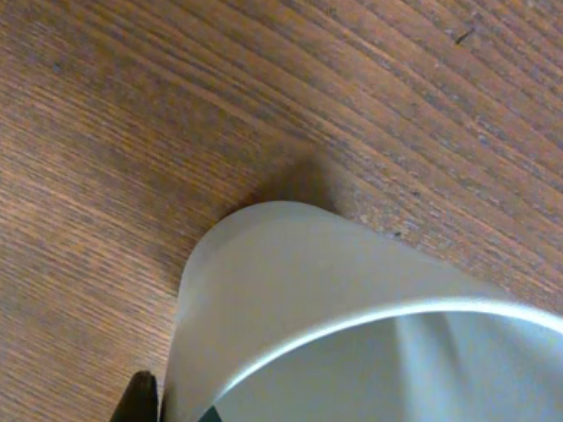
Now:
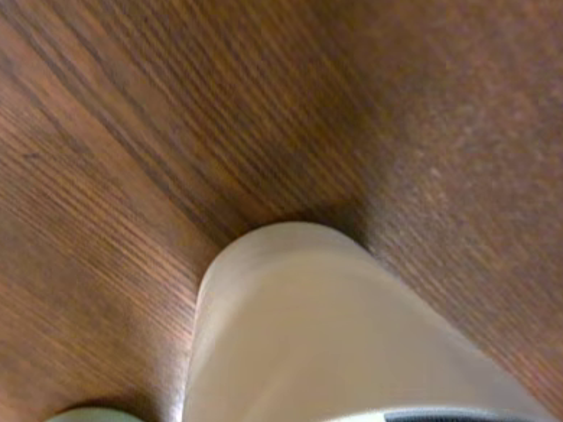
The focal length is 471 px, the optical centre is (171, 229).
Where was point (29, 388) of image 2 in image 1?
out of view
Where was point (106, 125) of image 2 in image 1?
out of view
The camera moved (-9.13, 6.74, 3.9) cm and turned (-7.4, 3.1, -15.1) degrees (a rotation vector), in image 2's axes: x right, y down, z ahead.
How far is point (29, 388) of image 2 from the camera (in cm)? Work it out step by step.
Match in image 1: out of view, so can't triangulate
Depth ≈ 17.6 cm
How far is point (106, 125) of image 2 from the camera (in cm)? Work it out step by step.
Match in image 1: out of view, so can't triangulate
Depth ≈ 13.2 cm
